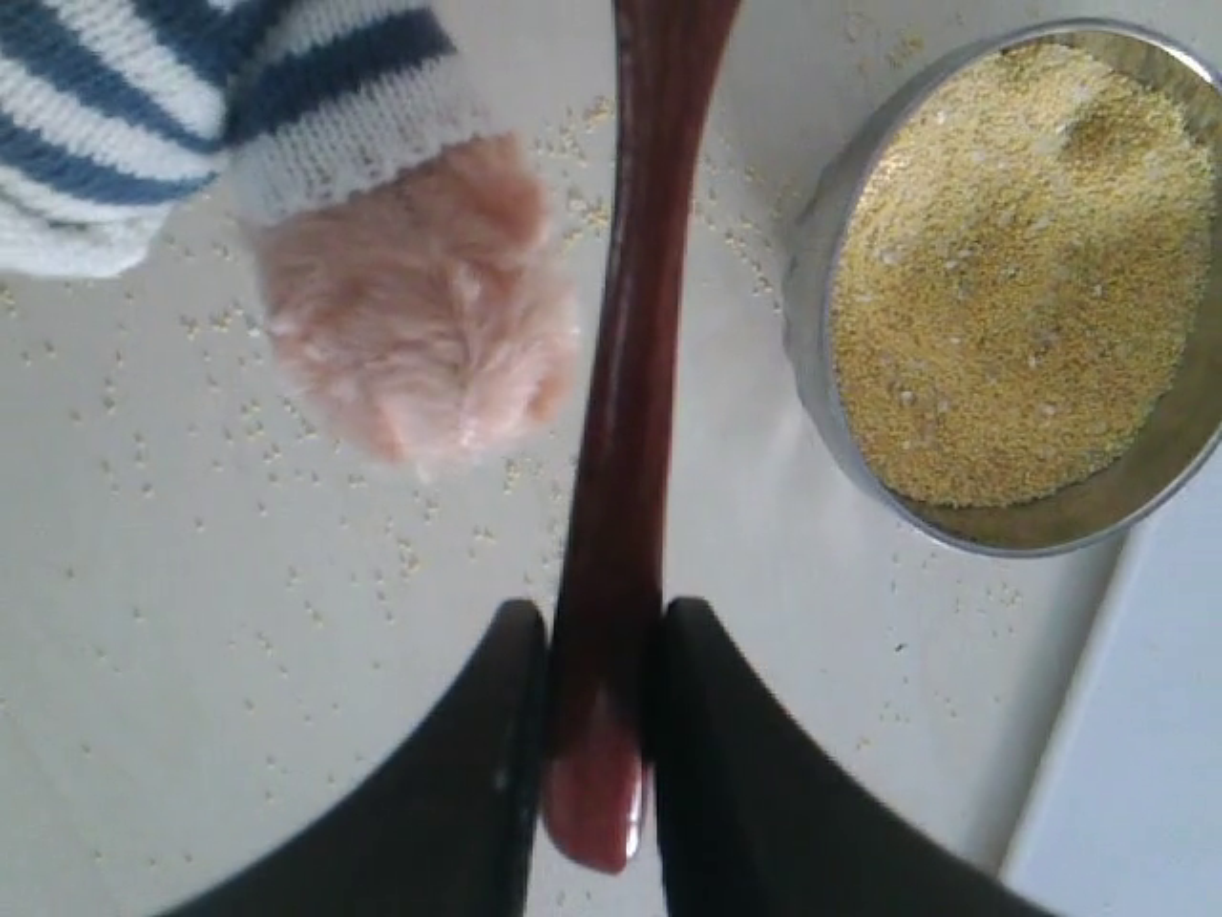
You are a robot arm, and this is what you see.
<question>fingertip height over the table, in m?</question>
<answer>0.16 metres</answer>
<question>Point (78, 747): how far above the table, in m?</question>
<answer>0.00 metres</answer>
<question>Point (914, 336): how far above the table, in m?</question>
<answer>0.04 metres</answer>
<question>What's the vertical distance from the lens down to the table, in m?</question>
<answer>0.27 metres</answer>
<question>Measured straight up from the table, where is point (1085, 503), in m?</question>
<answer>0.05 metres</answer>
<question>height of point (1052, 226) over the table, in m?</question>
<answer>0.04 metres</answer>
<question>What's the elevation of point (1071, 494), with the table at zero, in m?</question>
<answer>0.05 metres</answer>
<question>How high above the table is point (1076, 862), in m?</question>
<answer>0.00 metres</answer>
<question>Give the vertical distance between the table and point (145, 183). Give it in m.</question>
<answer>0.11 metres</answer>
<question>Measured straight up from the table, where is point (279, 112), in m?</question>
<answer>0.12 metres</answer>
